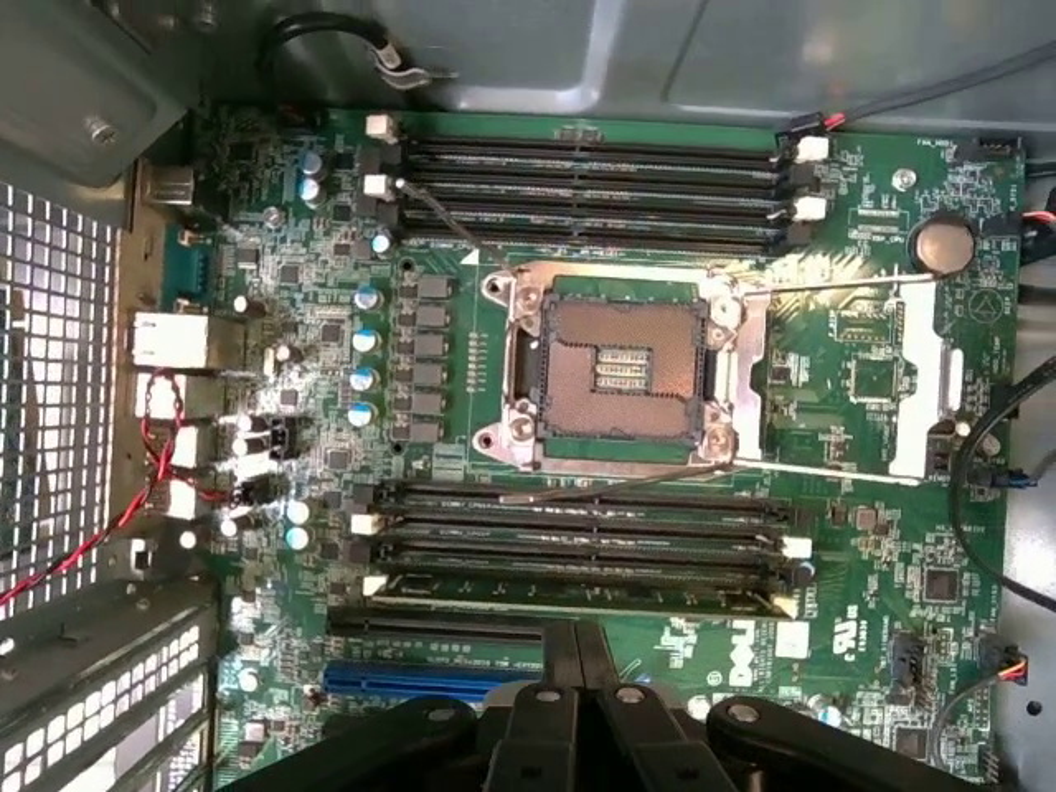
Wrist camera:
narrower than 100 mm, the CPU socket? Return a boolean.
Answer: true
Need depth of the CPU socket from the camera. Use mm. Answer in a sentence.
Answer: From where the picture was taken, the CPU socket is about 237 mm away.
